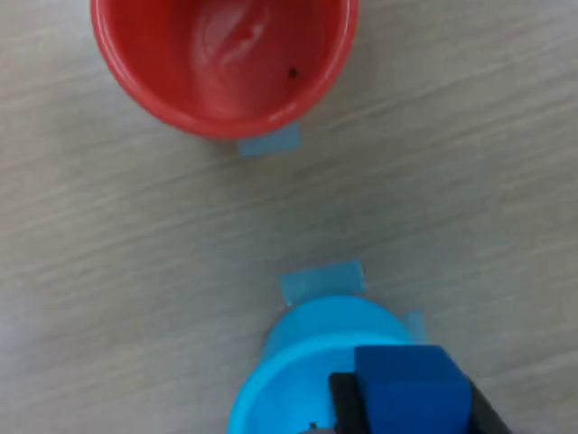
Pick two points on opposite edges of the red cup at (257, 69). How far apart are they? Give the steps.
True size ~ 8.4 cm
Edge pixels: (110, 69), (340, 69)
Apparent size = 340 - 110 = 230 px
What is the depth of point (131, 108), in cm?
27.9
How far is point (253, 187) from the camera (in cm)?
28.4
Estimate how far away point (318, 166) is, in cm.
28.1
